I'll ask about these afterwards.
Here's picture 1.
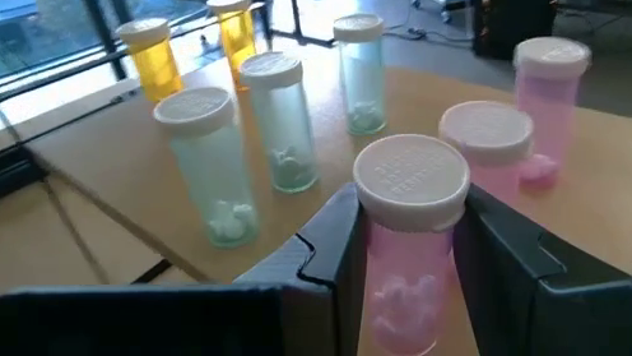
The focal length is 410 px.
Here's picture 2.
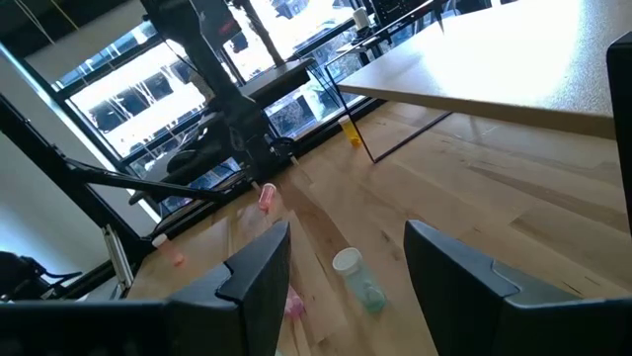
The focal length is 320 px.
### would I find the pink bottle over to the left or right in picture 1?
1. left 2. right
2

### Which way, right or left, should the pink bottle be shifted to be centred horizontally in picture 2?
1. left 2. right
2

